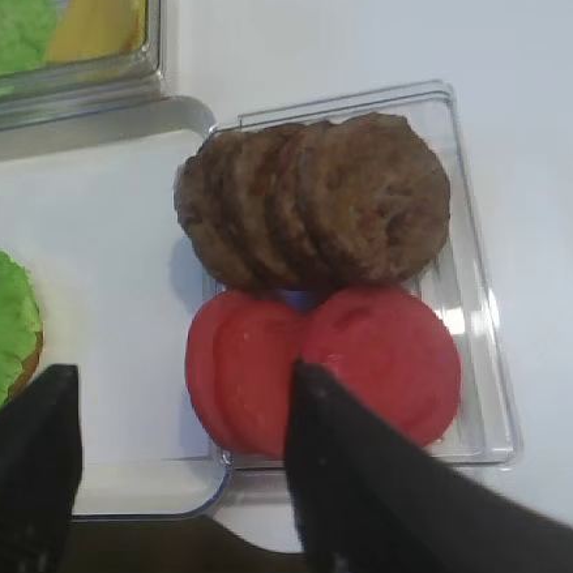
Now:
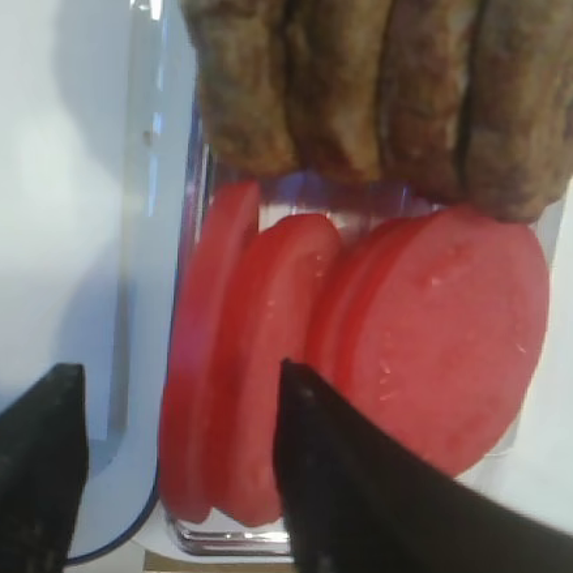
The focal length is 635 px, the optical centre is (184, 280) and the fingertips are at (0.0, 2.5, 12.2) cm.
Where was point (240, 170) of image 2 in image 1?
[226, 284]
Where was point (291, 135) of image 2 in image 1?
[246, 266]
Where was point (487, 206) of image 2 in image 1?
[351, 278]
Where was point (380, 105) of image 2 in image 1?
[274, 244]
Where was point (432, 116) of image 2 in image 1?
[291, 241]
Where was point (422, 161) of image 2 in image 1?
[304, 263]
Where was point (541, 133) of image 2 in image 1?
[348, 237]
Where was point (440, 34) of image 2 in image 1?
[281, 211]
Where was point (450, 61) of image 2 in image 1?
[290, 219]
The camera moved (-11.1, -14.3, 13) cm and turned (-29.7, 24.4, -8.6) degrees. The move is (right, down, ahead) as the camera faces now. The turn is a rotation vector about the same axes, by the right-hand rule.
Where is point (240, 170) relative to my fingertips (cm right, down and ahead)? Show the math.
Same point in image 1: (226, 284)
Lens distortion: small
Without the rotation = (226, 284) rotated by (29.7, -24.4, 8.6) degrees = (-48, -111)
Disparity in x = -48 − 240 = -288 px
Pixels from centre = -48 − 184 = -232 px
Depth = (focal length × move right − pixels from centre × move ahead) ÷ disparity = (635 × (-11.1) − (-232) × 13) ÷ (-288) = (-7048.5 − (-3016)) ÷ (-288) = -4032.5 ÷ (-288) = 14.0 cm
Right of the camera = (x − centre x) × depth ÷ focal length = (240 − 184) × 14.0 ÷ 635 = 1.2 cm
Down from the camera = (y − centre y) × depth ÷ focal length = (170 − 280) × 14.0 ÷ 635 = -2.4 cm
Offset = (right, down, depth) − fingertips = (1.2, -2.4, 14.0) − (0.0, 2.5, 12.2) = (1.2, -4.9, 1.8) cm
Would the fingertips close on that exact spot? no
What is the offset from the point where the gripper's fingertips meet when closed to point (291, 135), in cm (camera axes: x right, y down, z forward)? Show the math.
Same point in image 1: (246, 266)
Lens distortion: small
Without the rotation = (246, 266) rotated by (29.7, -24.4, 8.6) degrees = (-20, -129)
Disparity in x = -20 − 291 = -311 px
Pixels from centre = -20 − 184 = -204 px
Depth = (focal length × move right − pixels from centre × move ahead) ÷ disparity = (635 × (-11.1) − (-204) × 13) ÷ (-311) = (-7048.5 − (-2652)) ÷ (-311) = -4396.5 ÷ (-311) = 14.1 cm
Right of the camera = (x − centre x) × depth ÷ focal length = (291 − 184) × 14.1 ÷ 635 = 2.4 cm
Down from the camera = (y − centre y) × depth ÷ focal length = (135 − 280) × 14.1 ÷ 635 = -3.2 cm
Offset = (right, down, depth) − fingertips = (2.4, -3.2, 14.1) − (0.0, 2.5, 12.2) = (2.4, -5.7, 1.9) cm
Would the fingertips close on that exact spot? no
